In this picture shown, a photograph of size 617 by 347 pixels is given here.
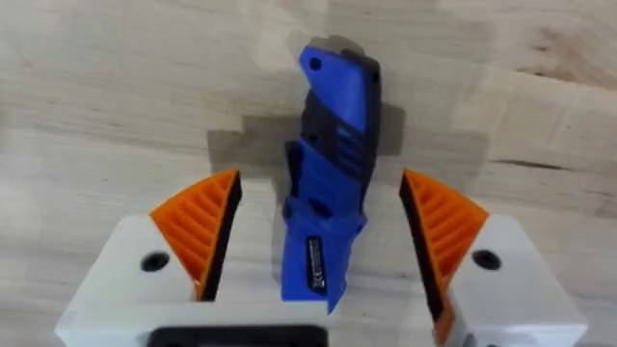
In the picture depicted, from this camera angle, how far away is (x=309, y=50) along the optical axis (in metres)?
0.180

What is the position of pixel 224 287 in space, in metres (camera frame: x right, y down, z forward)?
(-0.075, 0.101, 0.298)

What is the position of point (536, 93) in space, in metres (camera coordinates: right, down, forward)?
(0.143, -0.049, 0.226)

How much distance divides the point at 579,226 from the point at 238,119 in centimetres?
27.6

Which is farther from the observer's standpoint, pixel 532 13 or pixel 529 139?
pixel 529 139

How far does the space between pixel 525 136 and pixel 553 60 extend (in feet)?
0.167

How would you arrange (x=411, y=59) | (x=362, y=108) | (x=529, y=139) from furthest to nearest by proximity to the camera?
(x=529, y=139) > (x=411, y=59) > (x=362, y=108)

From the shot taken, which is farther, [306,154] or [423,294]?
[423,294]

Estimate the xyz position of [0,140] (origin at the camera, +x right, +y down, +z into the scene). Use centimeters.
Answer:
(-20.2, -1.8, 22.7)

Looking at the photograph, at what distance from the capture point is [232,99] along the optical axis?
22.0 cm

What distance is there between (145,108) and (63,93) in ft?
0.158

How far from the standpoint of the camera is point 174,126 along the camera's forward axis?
22.7cm

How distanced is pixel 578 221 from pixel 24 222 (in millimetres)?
422

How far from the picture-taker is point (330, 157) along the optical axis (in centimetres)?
20.0

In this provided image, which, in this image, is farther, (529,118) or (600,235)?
(600,235)

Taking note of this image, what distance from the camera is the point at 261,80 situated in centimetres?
21.6

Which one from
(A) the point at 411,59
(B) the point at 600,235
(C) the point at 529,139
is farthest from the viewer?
(B) the point at 600,235

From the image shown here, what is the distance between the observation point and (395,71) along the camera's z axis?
21.6cm

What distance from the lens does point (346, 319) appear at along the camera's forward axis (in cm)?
32.4

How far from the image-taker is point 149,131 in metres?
0.228

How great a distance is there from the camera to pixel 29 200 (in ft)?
0.819

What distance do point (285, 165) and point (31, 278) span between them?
0.762ft

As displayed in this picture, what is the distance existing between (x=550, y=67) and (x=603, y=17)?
0.036 m
